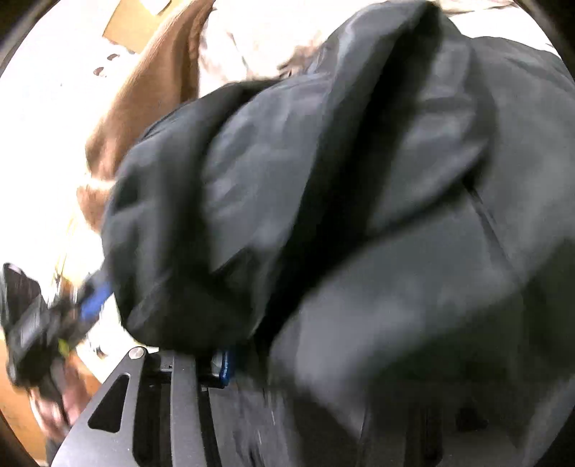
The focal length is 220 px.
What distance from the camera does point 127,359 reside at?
0.060 metres

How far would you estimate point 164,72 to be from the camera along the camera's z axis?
23.8 cm

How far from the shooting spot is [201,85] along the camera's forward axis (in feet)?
0.911

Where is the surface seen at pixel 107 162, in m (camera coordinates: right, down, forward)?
(-0.322, -0.139, 0.276)

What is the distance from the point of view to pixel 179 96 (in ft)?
0.907

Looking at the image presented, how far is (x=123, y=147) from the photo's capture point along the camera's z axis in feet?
0.901

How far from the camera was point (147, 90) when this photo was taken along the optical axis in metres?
0.241

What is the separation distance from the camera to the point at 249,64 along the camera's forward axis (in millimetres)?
282

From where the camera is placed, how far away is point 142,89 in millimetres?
235

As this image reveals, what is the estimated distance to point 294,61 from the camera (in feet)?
0.969
